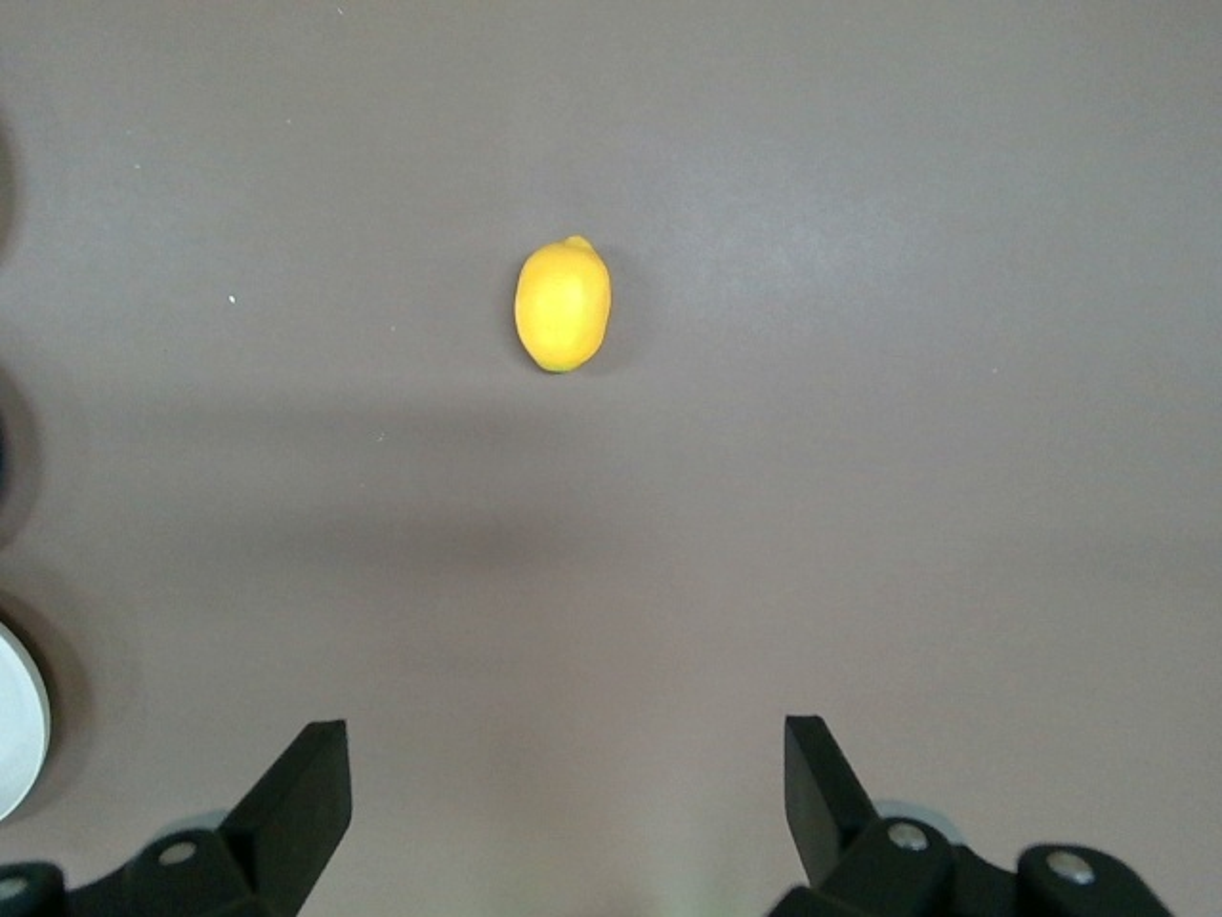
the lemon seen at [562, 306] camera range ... 19 in
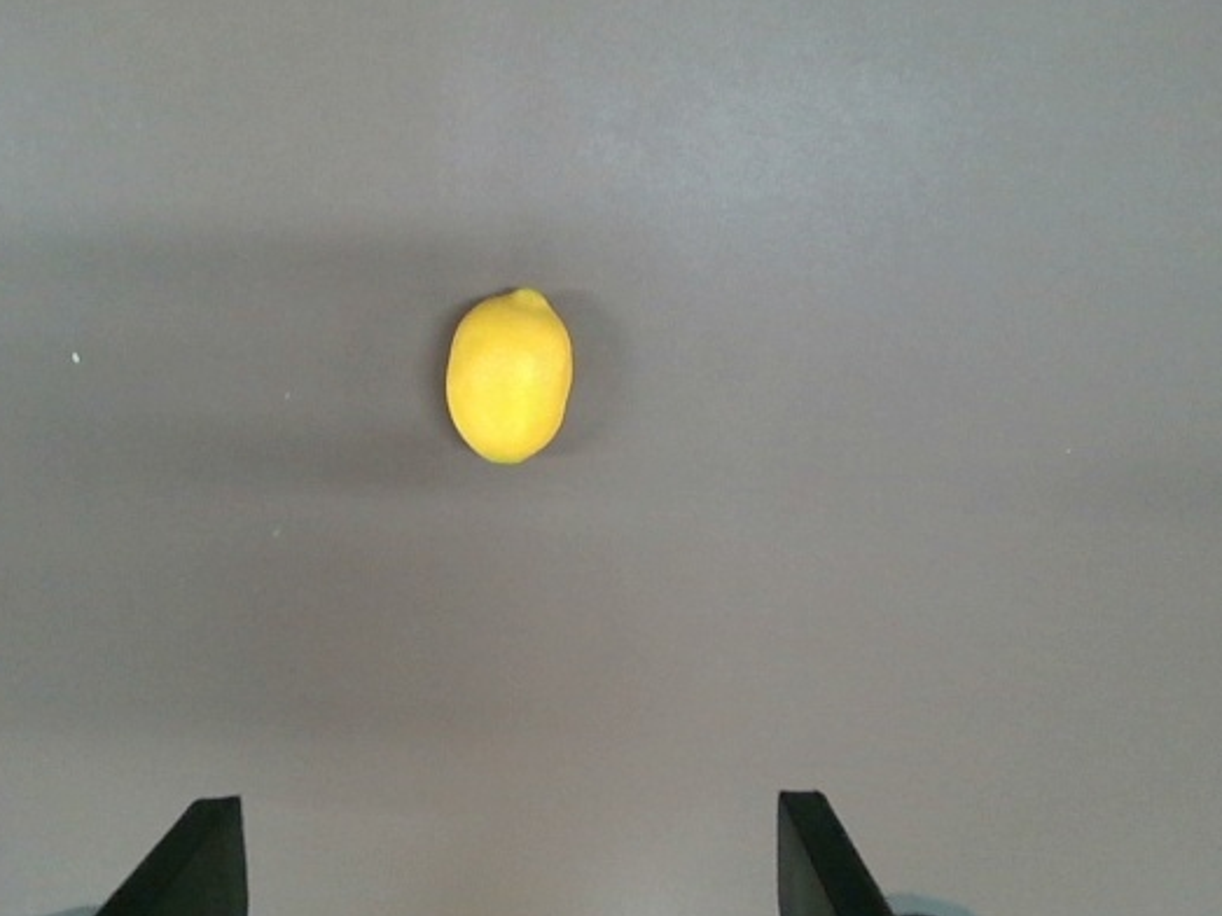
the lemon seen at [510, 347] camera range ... 18 in
